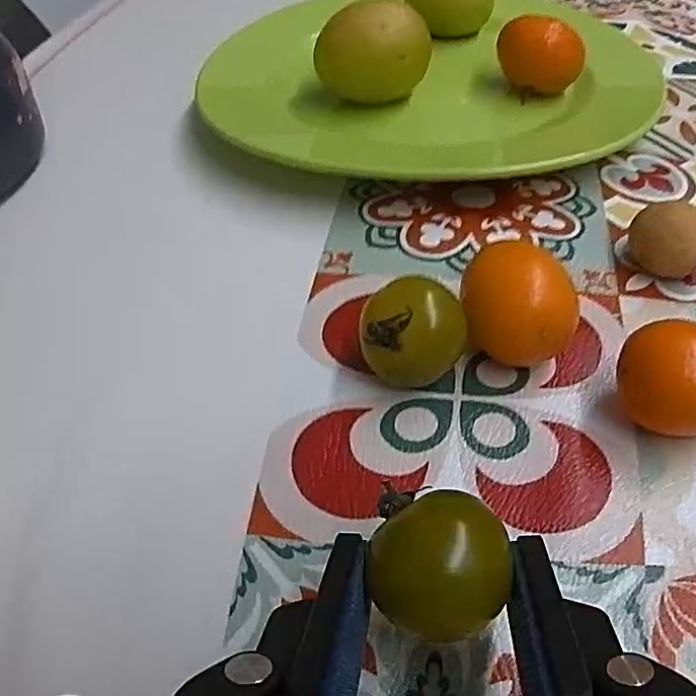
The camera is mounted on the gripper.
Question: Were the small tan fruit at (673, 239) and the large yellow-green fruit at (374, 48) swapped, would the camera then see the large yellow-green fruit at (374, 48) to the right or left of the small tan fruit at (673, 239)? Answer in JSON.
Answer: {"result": "right"}

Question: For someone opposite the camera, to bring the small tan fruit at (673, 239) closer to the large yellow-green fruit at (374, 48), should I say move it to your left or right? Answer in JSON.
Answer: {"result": "right"}

